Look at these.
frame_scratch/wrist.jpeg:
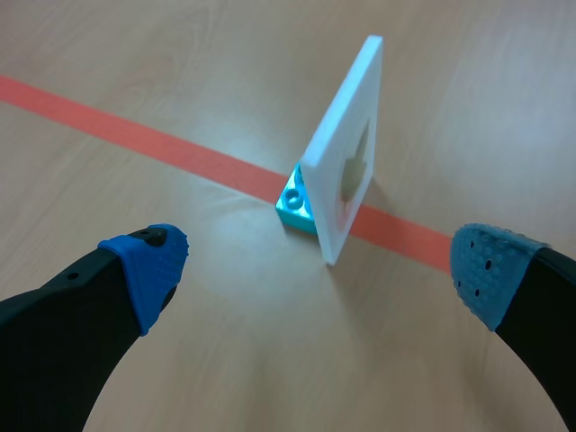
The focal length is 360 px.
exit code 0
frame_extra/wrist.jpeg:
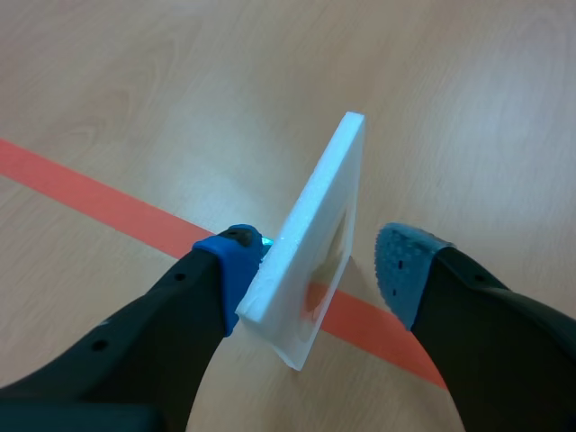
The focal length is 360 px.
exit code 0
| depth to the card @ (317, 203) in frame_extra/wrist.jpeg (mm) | 86 |
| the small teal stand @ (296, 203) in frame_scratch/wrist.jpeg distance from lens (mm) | 177 |
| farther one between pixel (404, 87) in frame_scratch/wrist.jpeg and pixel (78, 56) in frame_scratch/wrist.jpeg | pixel (78, 56) in frame_scratch/wrist.jpeg |
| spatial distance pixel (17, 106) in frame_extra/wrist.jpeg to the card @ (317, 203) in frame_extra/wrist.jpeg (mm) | 238 |
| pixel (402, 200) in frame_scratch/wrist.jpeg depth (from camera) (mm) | 191 |
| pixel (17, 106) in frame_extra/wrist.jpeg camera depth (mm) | 224 |
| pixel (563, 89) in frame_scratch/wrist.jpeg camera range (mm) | 210 |
